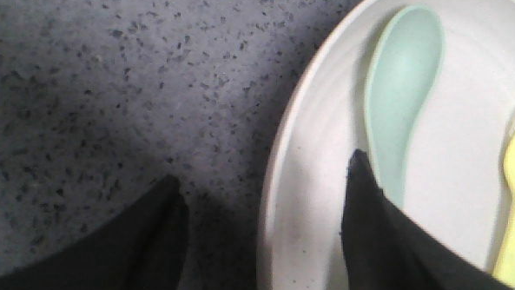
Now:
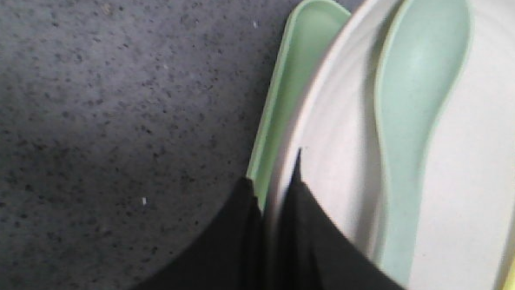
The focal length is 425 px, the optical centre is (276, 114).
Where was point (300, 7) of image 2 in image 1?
out of view
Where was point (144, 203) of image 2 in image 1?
out of view
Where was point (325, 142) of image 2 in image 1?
moved
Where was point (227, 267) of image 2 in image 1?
on the gripper
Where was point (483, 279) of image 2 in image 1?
out of view
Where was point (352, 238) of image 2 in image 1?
out of view
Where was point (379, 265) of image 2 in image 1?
out of view
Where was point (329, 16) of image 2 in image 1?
out of view
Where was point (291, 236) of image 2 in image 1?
on the gripper
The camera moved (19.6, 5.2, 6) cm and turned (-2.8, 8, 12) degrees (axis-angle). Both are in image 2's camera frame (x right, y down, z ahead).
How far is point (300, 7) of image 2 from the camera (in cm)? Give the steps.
In image 1: out of view, so can't triangulate
Depth by eye ≈ 27.4 cm
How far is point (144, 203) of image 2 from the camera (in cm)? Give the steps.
In image 1: out of view, so can't triangulate
Depth by eye ≈ 20.1 cm
